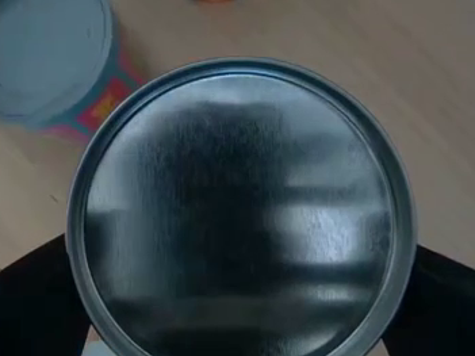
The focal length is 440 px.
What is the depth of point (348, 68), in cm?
19.6
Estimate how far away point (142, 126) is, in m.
0.09
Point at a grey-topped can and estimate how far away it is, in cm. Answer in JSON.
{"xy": [242, 213], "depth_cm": 8.3}
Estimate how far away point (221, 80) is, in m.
0.09
